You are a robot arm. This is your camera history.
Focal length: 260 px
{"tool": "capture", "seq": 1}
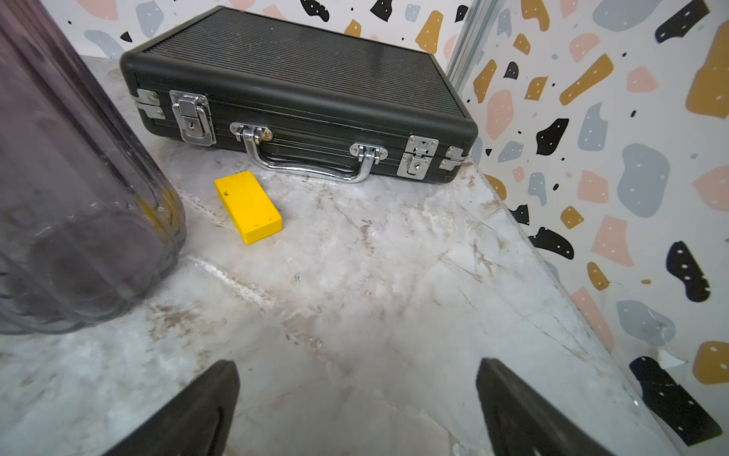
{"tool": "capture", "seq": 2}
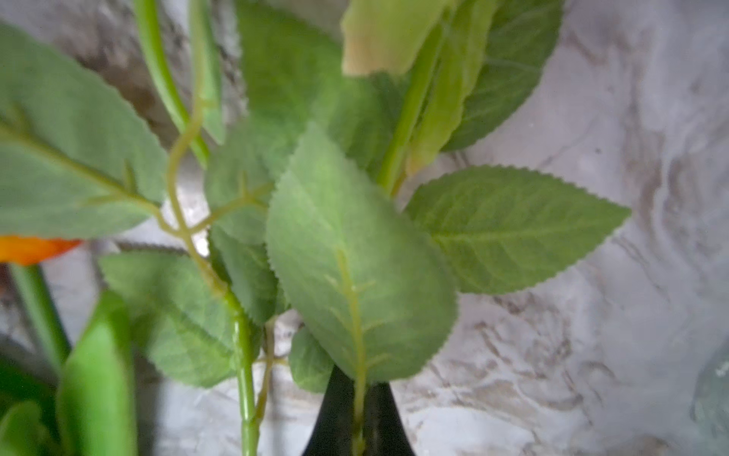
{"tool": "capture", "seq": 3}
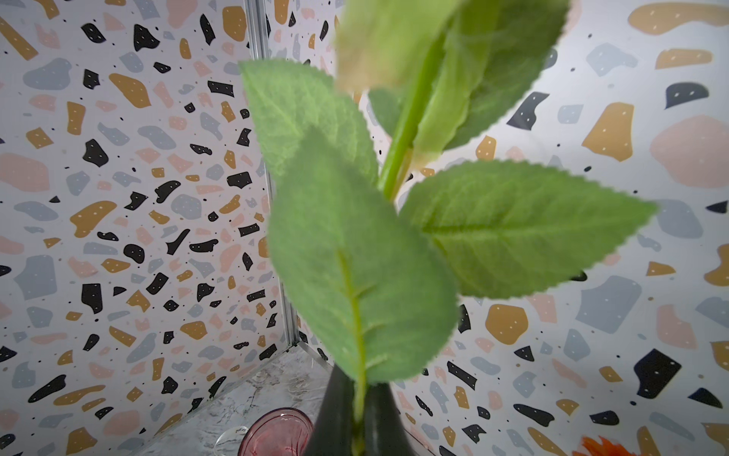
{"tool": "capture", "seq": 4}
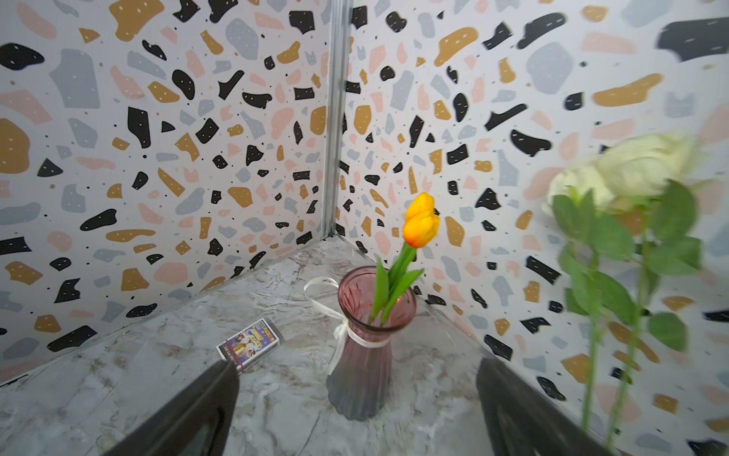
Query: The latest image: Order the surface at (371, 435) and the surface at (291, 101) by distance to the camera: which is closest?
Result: Between the surface at (291, 101) and the surface at (371, 435), the nearer to the camera turns out to be the surface at (371, 435).
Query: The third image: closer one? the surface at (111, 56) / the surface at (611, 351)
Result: Of the surface at (111, 56) and the surface at (611, 351), the lower depth value goes to the surface at (611, 351).
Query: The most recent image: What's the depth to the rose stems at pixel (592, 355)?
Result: The photo places the rose stems at pixel (592, 355) at a depth of 0.360 meters.
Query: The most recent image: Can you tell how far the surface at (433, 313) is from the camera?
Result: The z-distance from the camera to the surface at (433, 313) is 0.588 meters.
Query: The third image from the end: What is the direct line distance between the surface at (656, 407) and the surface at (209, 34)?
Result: Going straight from the surface at (656, 407) to the surface at (209, 34) covers 0.261 meters.
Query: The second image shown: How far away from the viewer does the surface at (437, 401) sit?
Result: The scene depth at the surface at (437, 401) is 0.118 meters.
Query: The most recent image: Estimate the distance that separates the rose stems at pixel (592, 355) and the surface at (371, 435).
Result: distance from the rose stems at pixel (592, 355) to the surface at (371, 435) is roughly 0.336 meters
